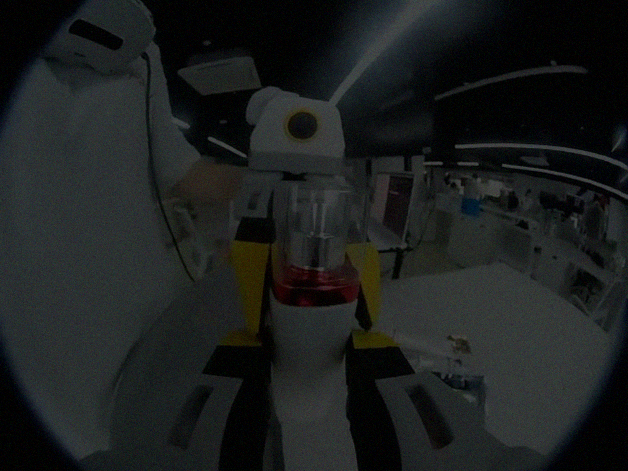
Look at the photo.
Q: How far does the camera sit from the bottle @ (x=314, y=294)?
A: 7.7 centimeters
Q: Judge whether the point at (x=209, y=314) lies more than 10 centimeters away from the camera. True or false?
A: true
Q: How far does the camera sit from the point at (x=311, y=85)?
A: 256.1 centimeters
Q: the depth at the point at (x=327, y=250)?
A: 7.9 centimeters
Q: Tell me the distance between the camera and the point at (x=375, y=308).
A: 9.6 centimeters
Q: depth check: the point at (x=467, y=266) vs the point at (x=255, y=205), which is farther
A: the point at (x=467, y=266)
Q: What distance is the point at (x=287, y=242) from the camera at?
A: 8.1 centimeters
